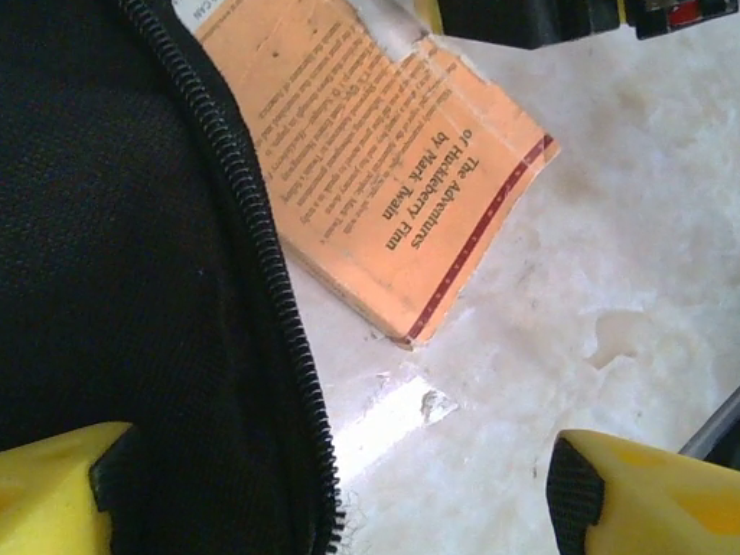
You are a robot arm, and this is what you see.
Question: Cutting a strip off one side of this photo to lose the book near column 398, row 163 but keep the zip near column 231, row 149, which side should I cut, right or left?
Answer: right

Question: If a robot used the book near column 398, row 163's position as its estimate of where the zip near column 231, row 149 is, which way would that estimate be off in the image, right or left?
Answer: right

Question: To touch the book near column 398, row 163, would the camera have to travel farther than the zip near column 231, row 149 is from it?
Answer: yes

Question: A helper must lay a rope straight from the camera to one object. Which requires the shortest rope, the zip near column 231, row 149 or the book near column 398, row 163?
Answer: the zip

